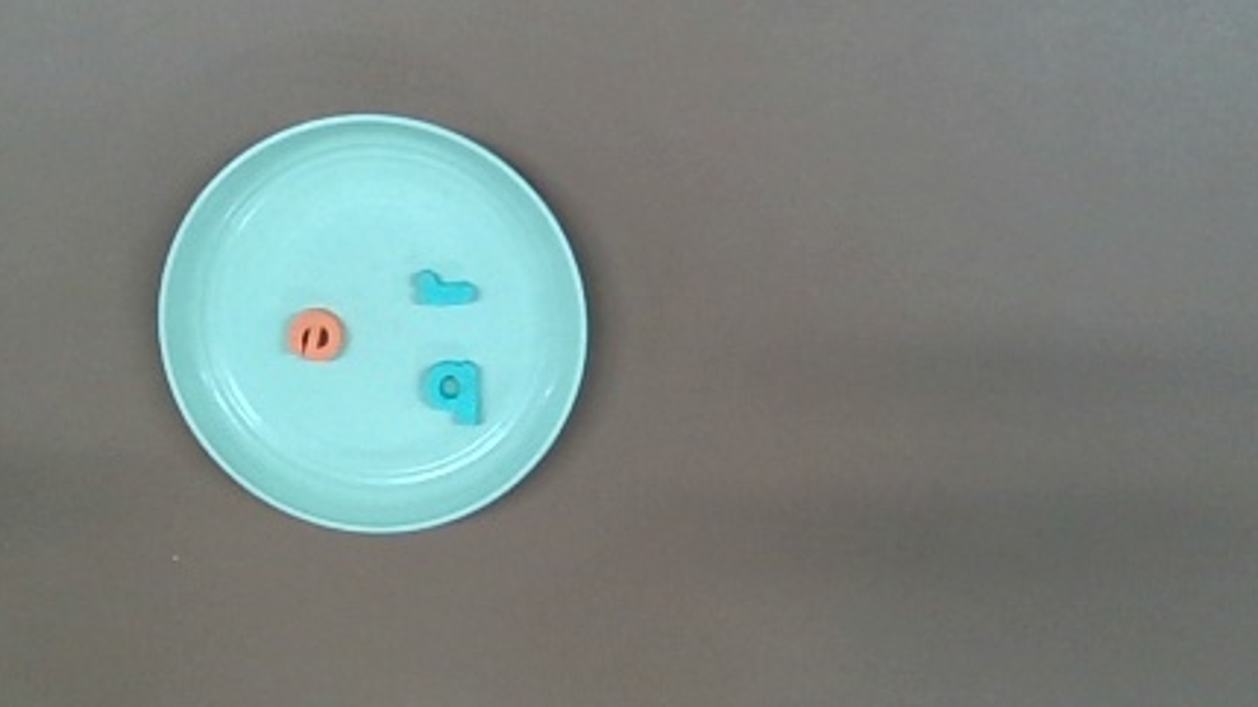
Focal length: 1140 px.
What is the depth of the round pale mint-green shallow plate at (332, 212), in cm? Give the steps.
Real size ≈ 19.8 cm
Edges: (159, 324), (585, 324)
Apparent size = 585 - 159 = 426 px
Depth = focal length * real size / apparent size = 1140 * 19.8 / 426 = 53.0 cm
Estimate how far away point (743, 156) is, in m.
0.530
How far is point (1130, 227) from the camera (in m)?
0.536
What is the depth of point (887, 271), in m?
0.542
